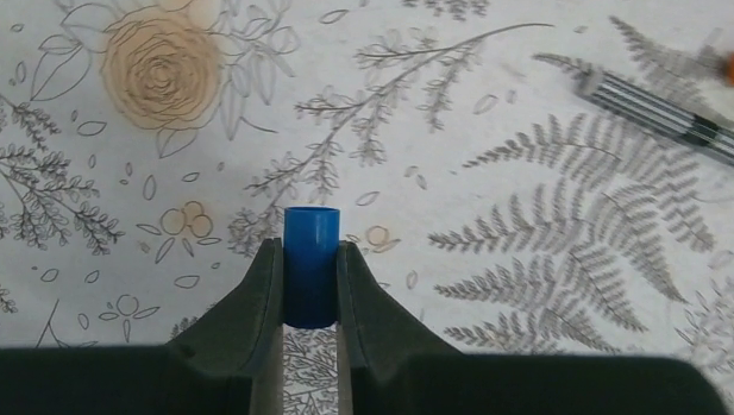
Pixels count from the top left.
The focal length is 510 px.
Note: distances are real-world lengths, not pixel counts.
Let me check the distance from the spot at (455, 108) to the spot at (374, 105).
2.8 centimetres
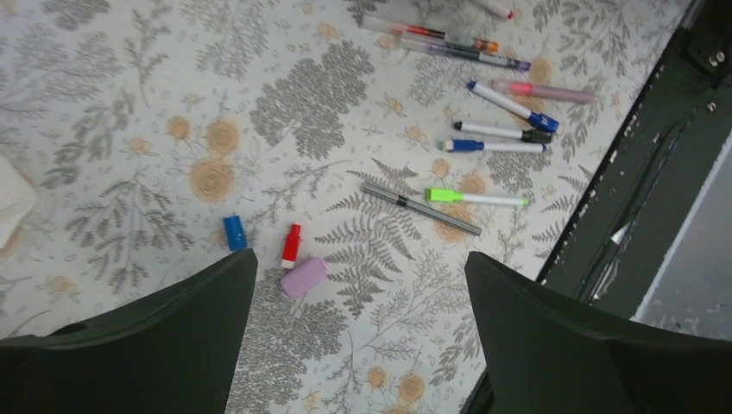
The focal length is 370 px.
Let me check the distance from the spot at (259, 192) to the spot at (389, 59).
18.3 centimetres
